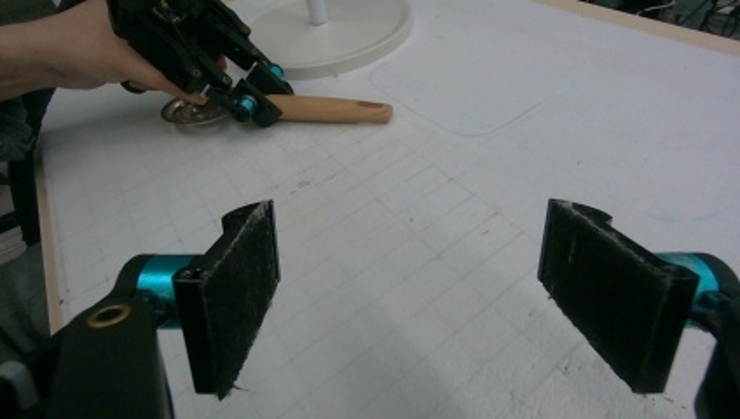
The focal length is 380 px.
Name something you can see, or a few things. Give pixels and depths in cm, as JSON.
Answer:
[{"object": "handle", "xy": [332, 109], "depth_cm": 30.5}]

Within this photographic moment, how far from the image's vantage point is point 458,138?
280 mm

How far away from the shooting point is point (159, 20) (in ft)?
0.853

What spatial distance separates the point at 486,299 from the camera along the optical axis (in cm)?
19.3

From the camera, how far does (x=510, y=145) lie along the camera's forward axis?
26.8 centimetres

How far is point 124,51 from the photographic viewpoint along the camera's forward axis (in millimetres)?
278

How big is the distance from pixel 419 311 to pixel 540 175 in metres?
0.124

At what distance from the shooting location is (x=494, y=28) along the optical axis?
0.390 m

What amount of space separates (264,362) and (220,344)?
0.129 meters

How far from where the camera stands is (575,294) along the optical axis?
0.088 m

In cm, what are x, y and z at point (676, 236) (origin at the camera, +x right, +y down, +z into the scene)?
(16.5, 1.5, 20.3)

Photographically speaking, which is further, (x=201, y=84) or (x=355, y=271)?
(x=201, y=84)

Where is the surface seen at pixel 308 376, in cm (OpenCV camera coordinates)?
(-3.0, 7.9, 17.9)

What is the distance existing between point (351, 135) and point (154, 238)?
0.158 metres

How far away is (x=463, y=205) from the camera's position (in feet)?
0.777

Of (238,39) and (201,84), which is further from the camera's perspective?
(238,39)

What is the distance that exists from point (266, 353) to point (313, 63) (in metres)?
0.275

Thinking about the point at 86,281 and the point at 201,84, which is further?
the point at 201,84
